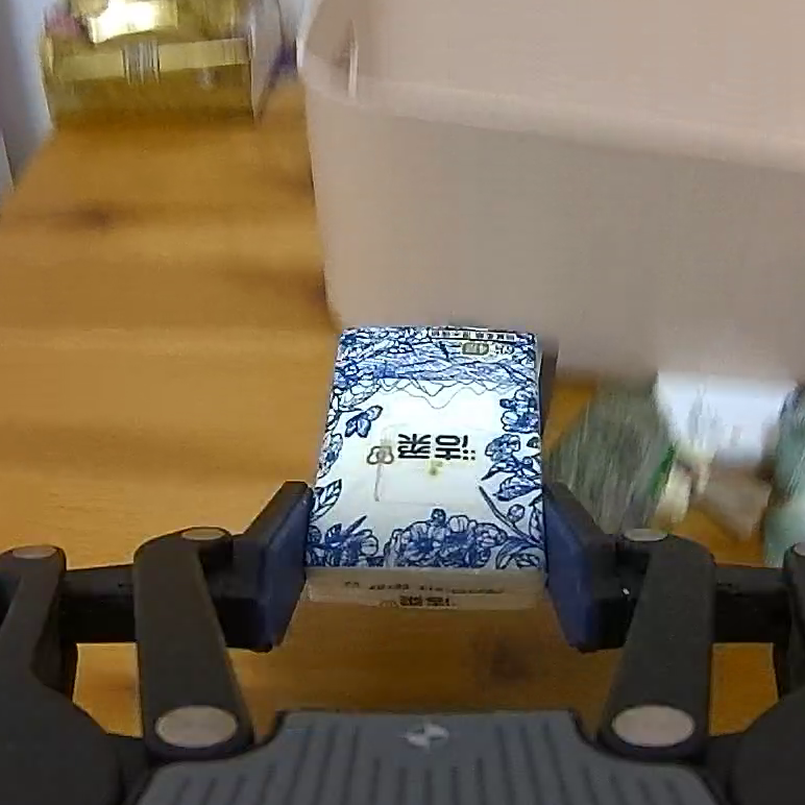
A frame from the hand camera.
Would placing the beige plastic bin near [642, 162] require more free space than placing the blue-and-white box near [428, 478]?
Yes

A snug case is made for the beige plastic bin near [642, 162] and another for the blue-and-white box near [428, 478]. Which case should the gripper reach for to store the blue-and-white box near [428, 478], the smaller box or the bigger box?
The smaller box

